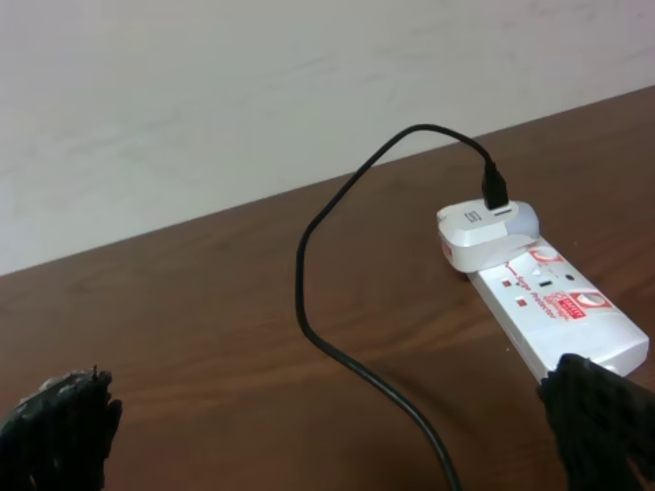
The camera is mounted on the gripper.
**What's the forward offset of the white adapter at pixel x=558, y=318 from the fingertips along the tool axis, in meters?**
~0.153 m

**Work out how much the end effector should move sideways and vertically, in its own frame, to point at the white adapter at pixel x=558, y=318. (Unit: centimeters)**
right 14.6 cm, down 8.1 cm

